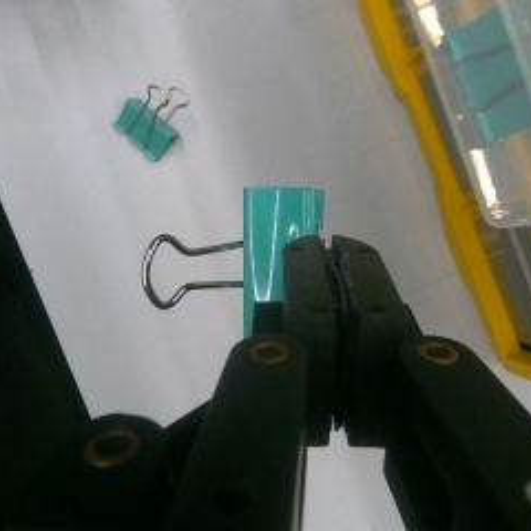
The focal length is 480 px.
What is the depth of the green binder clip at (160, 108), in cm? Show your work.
Physical span ~ 5.4 cm
Edges: (133, 140), (179, 89)
Span in the image = sqrt((179 - 133)**2 + (140 - 89)**2) = 69 px
Distance = focal length * physical span / span in the image = 480 * 5.4 / 69 = 37.6 cm
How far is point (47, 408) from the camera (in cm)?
44.7
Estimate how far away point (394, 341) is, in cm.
8.1
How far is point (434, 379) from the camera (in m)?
0.069
